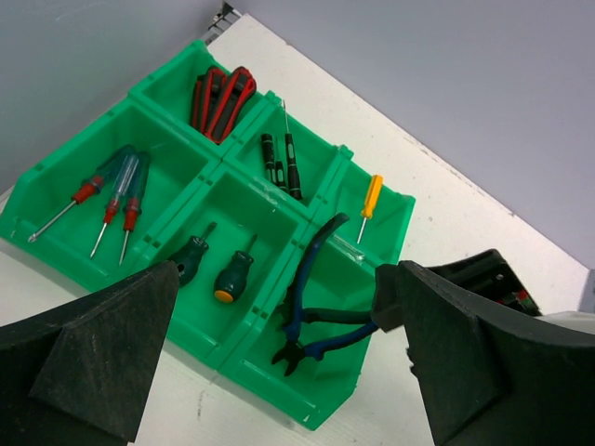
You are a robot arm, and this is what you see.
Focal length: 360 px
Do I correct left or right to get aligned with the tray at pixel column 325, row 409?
right
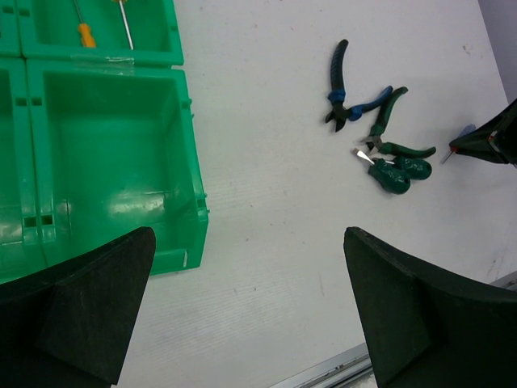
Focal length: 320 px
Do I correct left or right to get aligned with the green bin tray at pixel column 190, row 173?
left
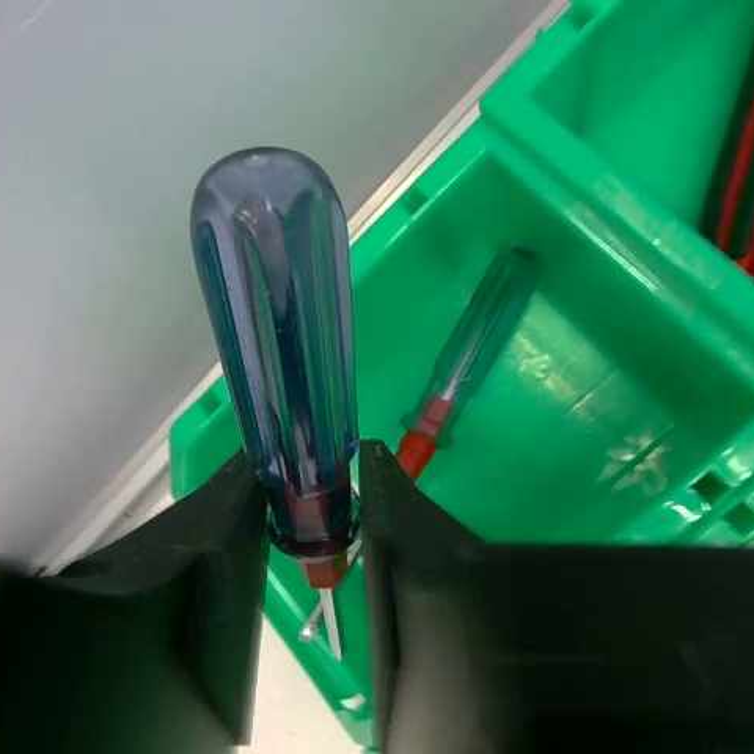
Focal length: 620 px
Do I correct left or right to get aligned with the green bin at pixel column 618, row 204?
right
